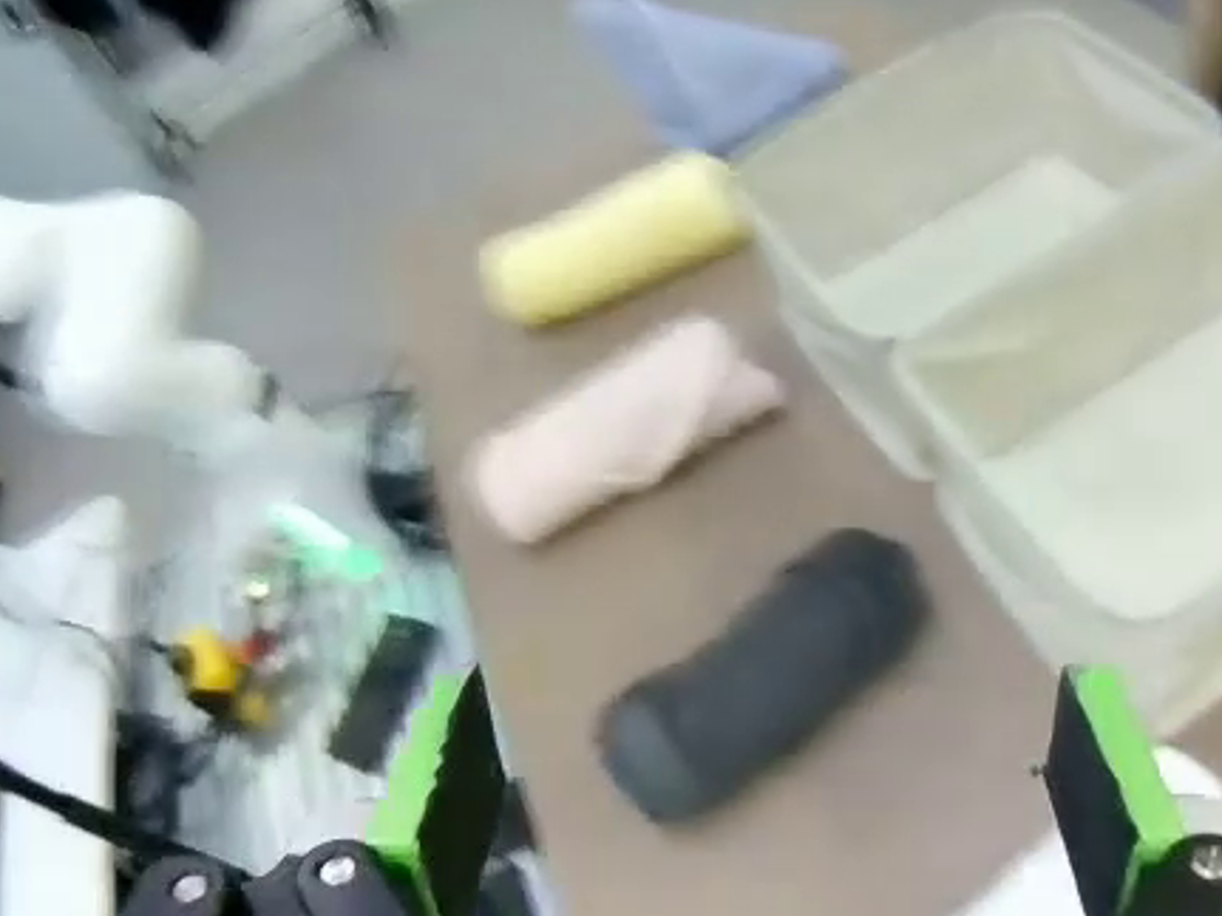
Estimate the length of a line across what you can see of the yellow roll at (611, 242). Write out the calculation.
Actual size ≈ 8.8 cm
Endpoints: (591, 196), (632, 290)
Size in the image = √((632 - 591)² + (290 - 196)²) = 103 px
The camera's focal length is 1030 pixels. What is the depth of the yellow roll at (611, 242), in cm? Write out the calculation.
Depth = focal length × actual size / size in the image = 1030 × 8.8 / 103 = 88.0 cm
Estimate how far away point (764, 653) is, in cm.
55.4
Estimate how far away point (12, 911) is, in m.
0.78
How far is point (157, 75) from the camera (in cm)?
349.9
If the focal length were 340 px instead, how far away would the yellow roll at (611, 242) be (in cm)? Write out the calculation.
Depth = focal length × actual size / size in the image = 340 × 8.8 / 103 = 29.0 cm
